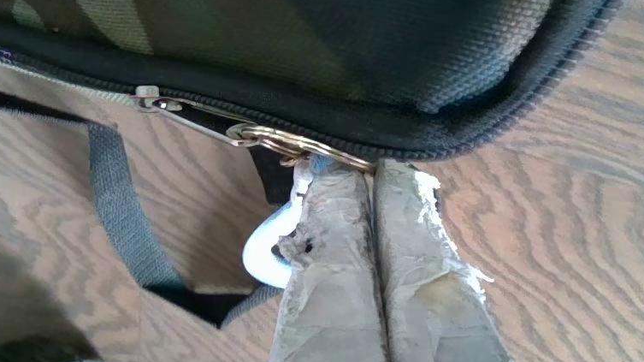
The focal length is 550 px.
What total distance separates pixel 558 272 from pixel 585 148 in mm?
62

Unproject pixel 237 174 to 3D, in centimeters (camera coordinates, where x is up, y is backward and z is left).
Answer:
(0.3, -32.9, 5.1)

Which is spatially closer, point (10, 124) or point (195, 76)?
point (195, 76)

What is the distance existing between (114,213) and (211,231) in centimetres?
6.2

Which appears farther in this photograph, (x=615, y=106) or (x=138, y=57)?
(x=615, y=106)

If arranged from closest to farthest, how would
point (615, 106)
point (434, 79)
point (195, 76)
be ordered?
point (434, 79) < point (195, 76) < point (615, 106)

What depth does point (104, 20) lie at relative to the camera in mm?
126

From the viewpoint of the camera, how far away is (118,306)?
16.19 inches

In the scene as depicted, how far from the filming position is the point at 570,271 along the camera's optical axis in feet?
0.865

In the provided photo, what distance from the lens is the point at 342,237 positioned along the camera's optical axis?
0.102 m

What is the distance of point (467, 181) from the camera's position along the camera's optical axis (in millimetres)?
273

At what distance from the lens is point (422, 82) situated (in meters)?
0.097

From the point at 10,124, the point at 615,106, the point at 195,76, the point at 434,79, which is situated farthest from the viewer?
the point at 10,124

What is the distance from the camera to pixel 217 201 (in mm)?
341

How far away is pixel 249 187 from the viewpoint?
0.328 meters

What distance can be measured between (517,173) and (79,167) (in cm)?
28.9

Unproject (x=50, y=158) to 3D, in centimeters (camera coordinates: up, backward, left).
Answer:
(1.5, -39.3, 19.4)

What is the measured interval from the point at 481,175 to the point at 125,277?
0.267 metres

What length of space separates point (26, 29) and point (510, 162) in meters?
0.207

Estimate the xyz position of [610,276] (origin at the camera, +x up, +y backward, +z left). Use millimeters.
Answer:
(-46, -257, -136)

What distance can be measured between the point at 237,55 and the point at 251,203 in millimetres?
221

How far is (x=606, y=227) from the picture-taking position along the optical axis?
0.252 metres

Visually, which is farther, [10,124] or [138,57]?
[10,124]
